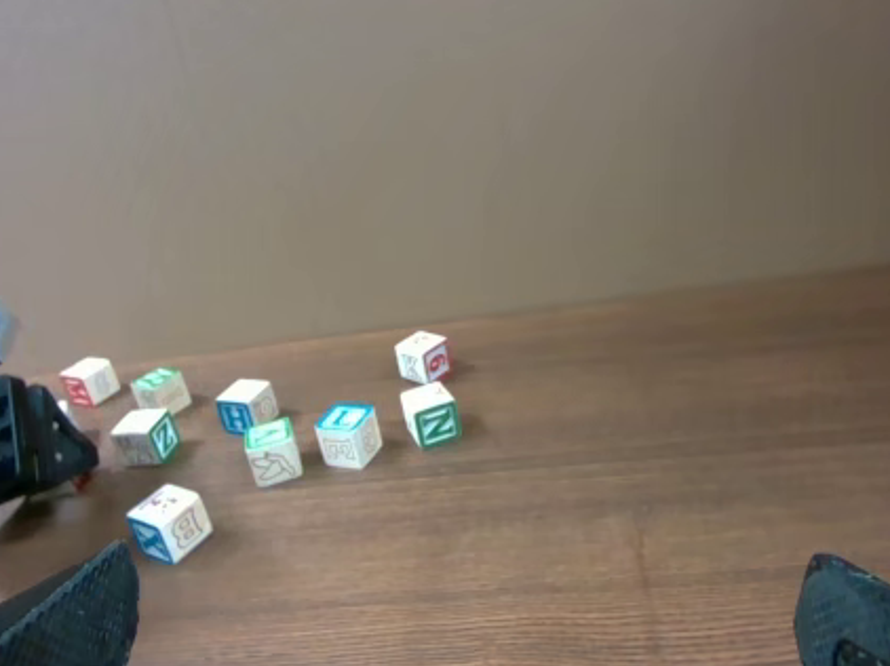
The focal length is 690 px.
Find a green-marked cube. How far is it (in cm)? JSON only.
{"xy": [424, 401], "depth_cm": 45.3}
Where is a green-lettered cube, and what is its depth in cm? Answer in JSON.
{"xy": [144, 433], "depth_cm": 47.2}
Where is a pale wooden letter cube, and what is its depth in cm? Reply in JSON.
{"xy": [420, 350], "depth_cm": 52.4}
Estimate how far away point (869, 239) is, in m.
0.606
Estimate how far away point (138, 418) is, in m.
0.487
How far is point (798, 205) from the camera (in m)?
0.593
